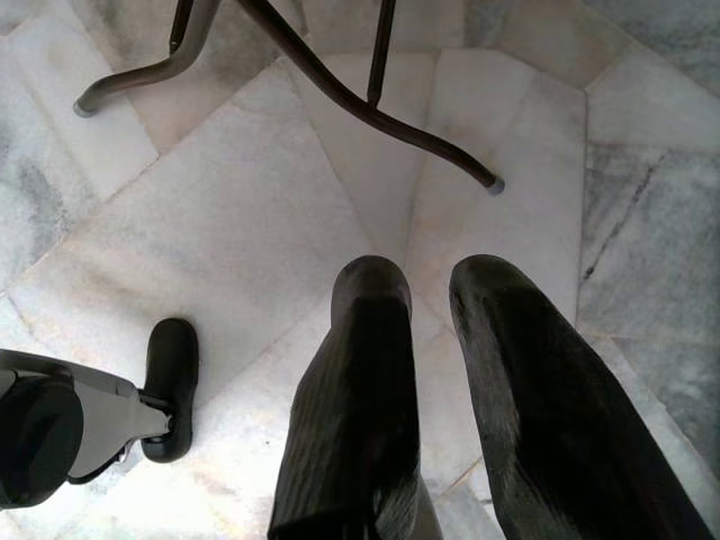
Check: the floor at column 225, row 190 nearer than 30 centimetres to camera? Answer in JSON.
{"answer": false}
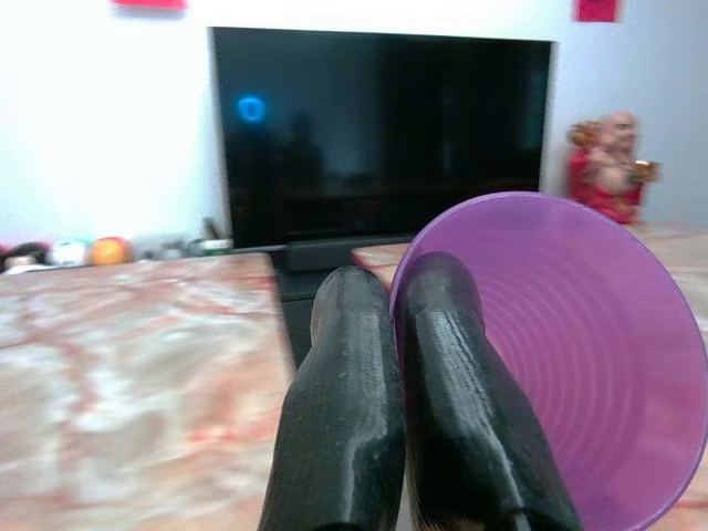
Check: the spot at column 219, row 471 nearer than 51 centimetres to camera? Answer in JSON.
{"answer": true}
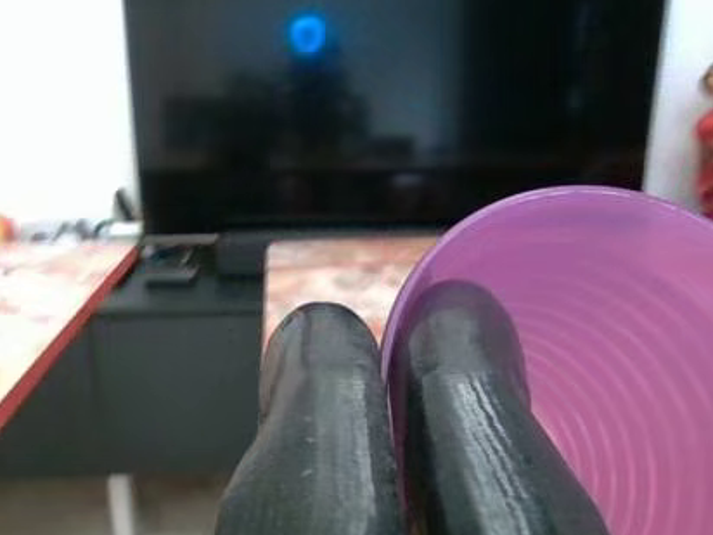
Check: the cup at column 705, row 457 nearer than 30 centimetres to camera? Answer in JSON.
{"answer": true}
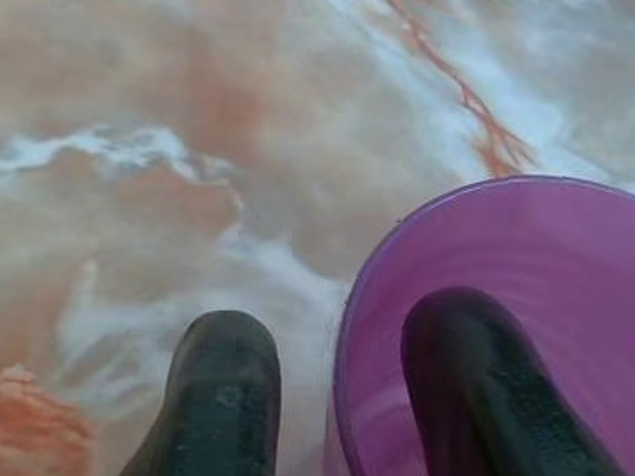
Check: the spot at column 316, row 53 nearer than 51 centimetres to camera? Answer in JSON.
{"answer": true}
